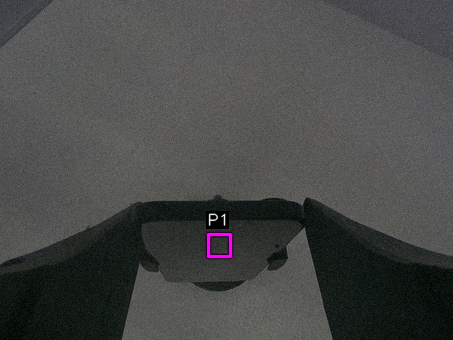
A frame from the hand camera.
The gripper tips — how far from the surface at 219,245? The separation between the fingertips and the surface at 219,245 measures 2.2 centimetres.
